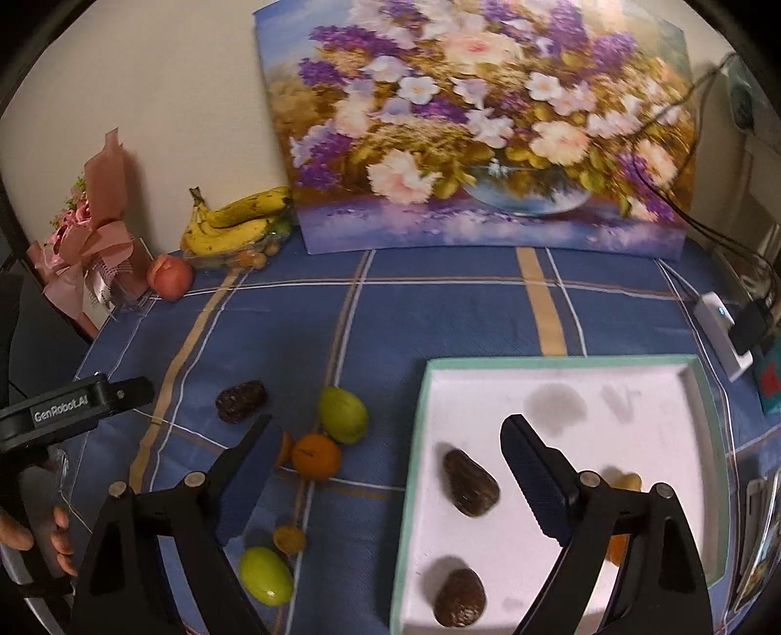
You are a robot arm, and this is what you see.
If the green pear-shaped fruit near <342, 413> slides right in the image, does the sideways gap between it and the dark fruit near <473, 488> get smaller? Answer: Yes
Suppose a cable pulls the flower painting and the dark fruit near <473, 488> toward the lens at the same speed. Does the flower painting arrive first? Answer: No
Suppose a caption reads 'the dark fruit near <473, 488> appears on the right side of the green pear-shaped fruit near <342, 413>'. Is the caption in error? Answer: No
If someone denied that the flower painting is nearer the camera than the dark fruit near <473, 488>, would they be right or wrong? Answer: Right
